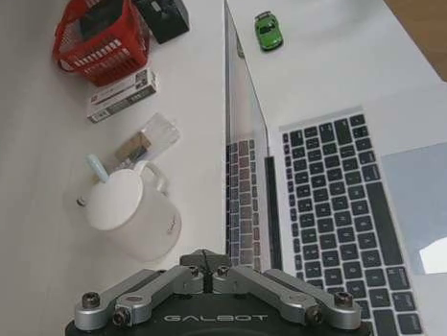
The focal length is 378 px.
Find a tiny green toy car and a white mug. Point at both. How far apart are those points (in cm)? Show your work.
Tiny green toy car: at (266, 30), depth ≈ 62.8 cm
White mug: at (130, 211), depth ≈ 42.5 cm
Gap across the image ≈ 34.5 cm
Depth gap = 62.8 − 42.5 = 20.3 cm
Straight-line distance = √(gap across the image² + depth gap²) = √(34.5² + 20.3²) = 40.0 cm
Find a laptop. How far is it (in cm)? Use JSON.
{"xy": [336, 226], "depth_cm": 39.1}
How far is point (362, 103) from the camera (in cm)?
47.0
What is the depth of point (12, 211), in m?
0.54
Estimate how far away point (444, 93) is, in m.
0.42
